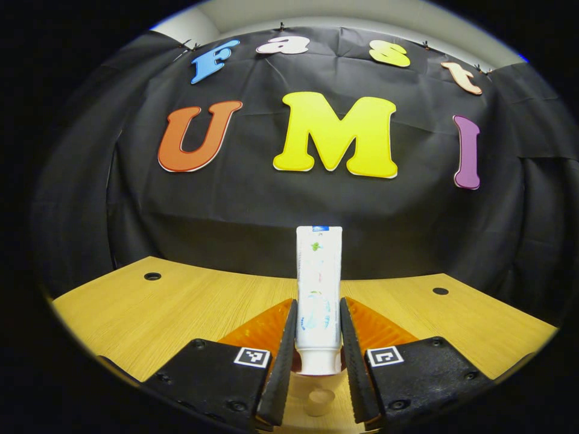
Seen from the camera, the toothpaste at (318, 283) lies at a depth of 12.2 cm.
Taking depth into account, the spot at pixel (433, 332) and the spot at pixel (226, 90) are 94.3 cm apart.
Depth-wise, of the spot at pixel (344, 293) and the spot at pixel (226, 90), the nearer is the spot at pixel (344, 293).
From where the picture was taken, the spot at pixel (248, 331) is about 9.0 cm away.
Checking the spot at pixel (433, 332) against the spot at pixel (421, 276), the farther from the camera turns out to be the spot at pixel (421, 276).
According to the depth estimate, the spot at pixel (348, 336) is 8.0 cm from the camera.
